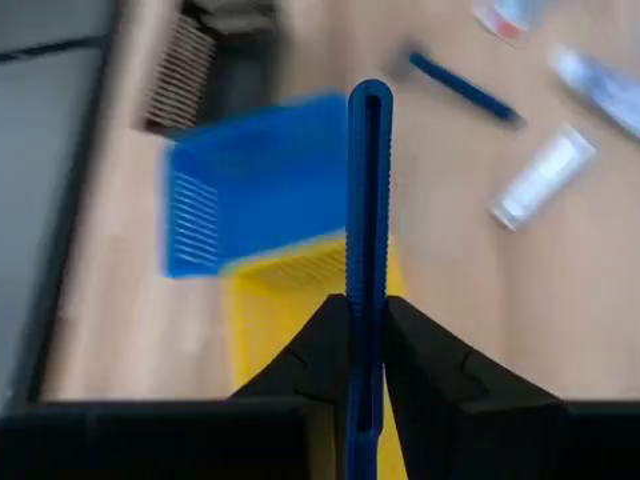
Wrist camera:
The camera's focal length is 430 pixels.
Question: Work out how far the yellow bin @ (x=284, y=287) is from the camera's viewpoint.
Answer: The camera is 32.3 centimetres from the yellow bin @ (x=284, y=287).

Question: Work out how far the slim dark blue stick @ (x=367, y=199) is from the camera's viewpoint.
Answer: The camera is 9.1 centimetres from the slim dark blue stick @ (x=367, y=199).

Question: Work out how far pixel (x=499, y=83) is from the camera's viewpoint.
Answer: The camera is 33.6 centimetres from pixel (x=499, y=83).

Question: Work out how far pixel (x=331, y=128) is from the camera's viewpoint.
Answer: The camera is 33.9 centimetres from pixel (x=331, y=128).

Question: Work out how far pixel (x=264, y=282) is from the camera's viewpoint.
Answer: The camera is 31.1 centimetres from pixel (x=264, y=282).

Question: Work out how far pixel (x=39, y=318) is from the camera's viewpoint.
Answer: The camera is 39.3 centimetres from pixel (x=39, y=318).

